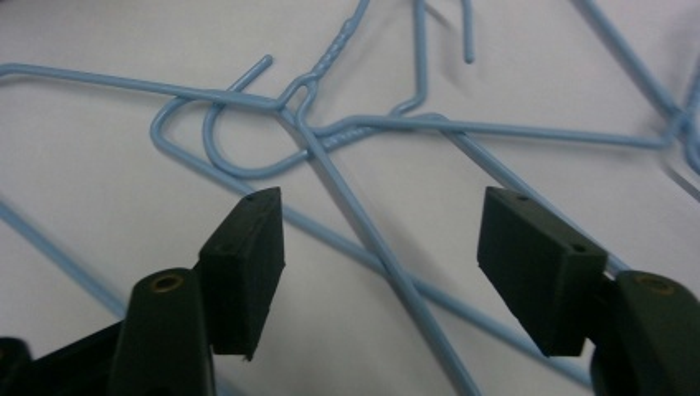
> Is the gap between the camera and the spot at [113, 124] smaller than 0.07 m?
No
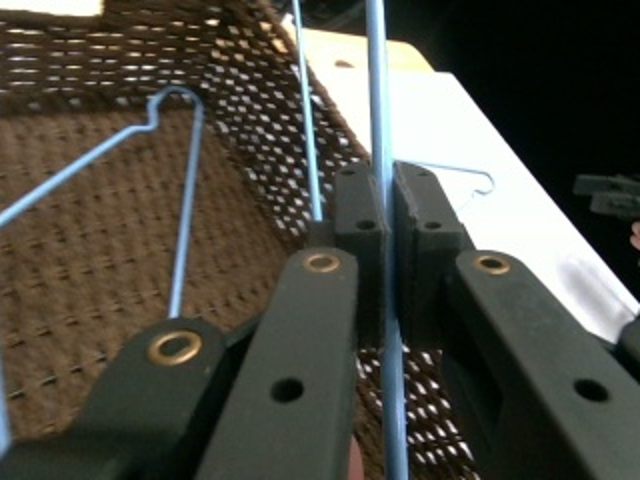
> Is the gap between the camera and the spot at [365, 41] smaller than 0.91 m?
Yes
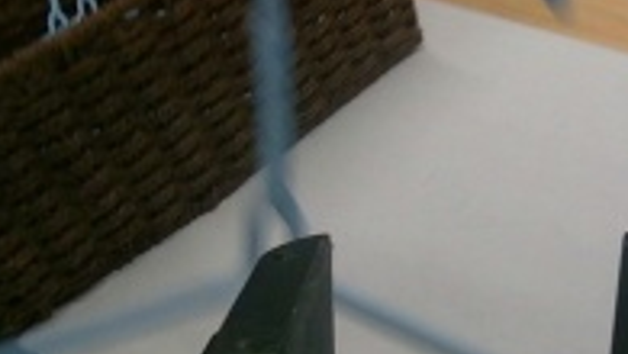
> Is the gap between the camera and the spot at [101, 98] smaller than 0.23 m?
No
